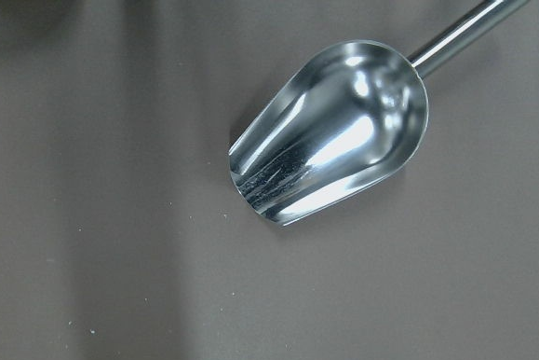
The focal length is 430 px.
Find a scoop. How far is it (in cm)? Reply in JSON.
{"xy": [344, 125], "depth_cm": 31.1}
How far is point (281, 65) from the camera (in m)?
0.328
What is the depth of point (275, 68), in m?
0.328
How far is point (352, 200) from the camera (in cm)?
33.8
